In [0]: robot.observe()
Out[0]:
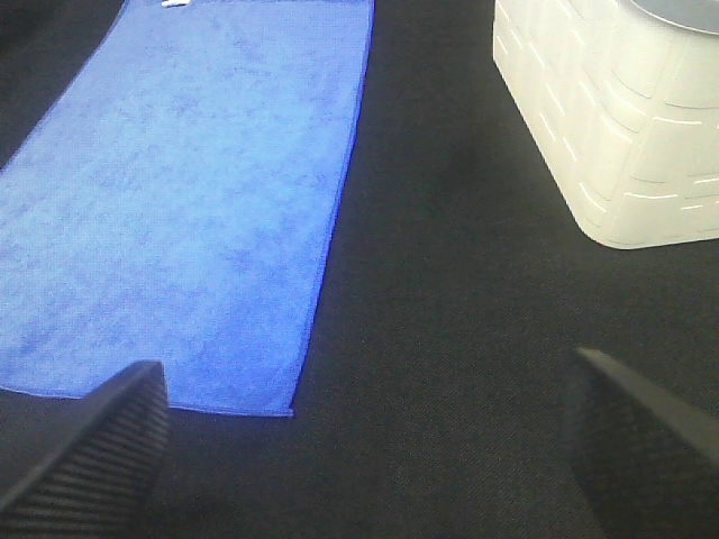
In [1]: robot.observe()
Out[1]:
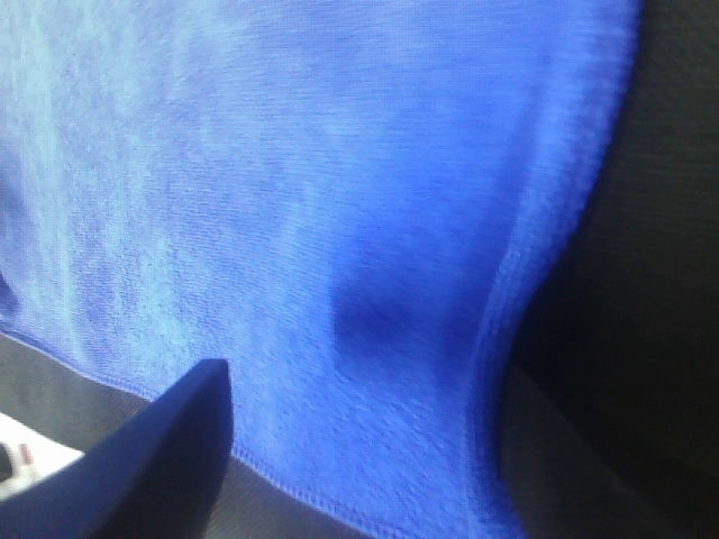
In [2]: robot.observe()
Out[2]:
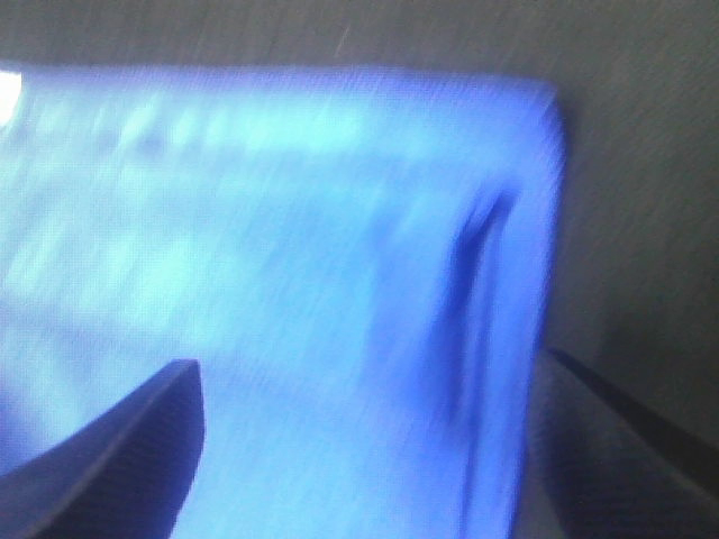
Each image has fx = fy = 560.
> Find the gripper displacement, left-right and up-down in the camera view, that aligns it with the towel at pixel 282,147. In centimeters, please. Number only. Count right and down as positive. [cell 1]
[-1.7, -4.8]
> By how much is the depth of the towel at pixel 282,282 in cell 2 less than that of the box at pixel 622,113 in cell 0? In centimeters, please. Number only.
14.7
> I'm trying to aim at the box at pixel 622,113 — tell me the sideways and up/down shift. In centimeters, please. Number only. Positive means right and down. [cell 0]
[15.8, -2.9]
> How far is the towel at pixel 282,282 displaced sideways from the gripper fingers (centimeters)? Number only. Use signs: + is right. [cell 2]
-2.4
